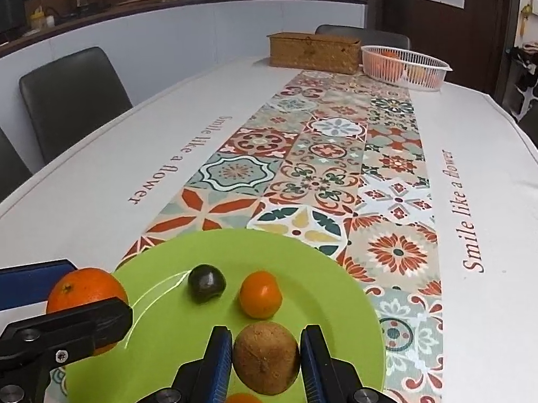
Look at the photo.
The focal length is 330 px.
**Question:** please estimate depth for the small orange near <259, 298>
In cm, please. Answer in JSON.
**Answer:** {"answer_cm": 22.1}

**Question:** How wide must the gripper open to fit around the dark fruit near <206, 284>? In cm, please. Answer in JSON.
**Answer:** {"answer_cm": 2.7}

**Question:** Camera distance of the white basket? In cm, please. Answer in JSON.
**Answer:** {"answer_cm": 68.7}

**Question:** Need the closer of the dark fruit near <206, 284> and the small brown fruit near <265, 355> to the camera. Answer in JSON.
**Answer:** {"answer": "small brown fruit"}

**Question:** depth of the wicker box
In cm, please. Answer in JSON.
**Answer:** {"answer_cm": 80.1}

